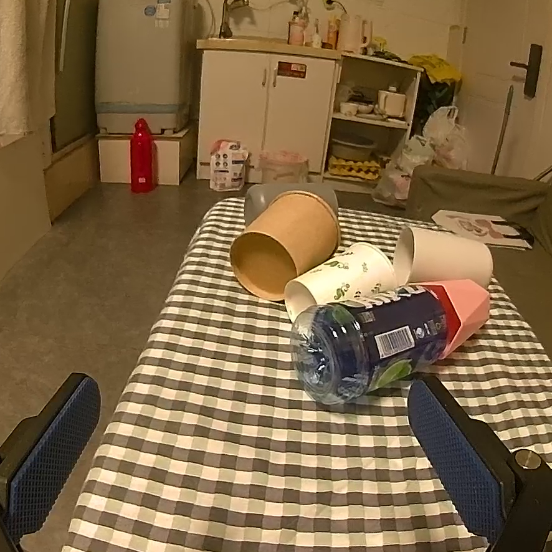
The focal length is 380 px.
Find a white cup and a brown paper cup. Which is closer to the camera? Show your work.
White cup: pixel (361, 269), depth ≈ 30.6 cm
Brown paper cup: pixel (296, 233), depth ≈ 33.9 cm
Depths: 30.6 < 33.9
Closer to the camera: white cup
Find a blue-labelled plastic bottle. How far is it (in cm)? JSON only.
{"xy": [351, 348], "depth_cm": 23.0}
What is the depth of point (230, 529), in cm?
17.4
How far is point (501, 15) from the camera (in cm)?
131.1
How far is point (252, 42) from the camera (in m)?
1.70
